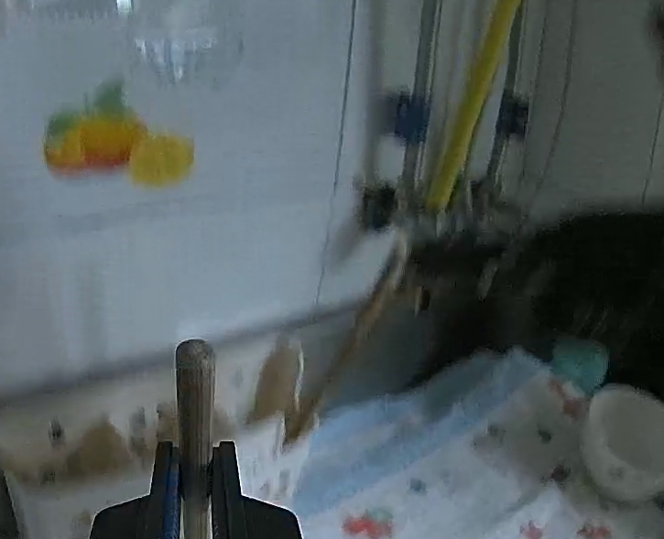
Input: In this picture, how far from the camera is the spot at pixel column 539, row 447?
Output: 54.0 centimeters
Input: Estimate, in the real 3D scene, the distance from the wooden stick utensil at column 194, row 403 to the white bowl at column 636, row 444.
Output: 56.7 centimeters
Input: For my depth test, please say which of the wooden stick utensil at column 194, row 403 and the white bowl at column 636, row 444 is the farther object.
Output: the white bowl
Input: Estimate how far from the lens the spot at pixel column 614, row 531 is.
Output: 44.2 centimeters
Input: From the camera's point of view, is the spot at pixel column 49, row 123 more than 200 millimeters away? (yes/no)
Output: yes
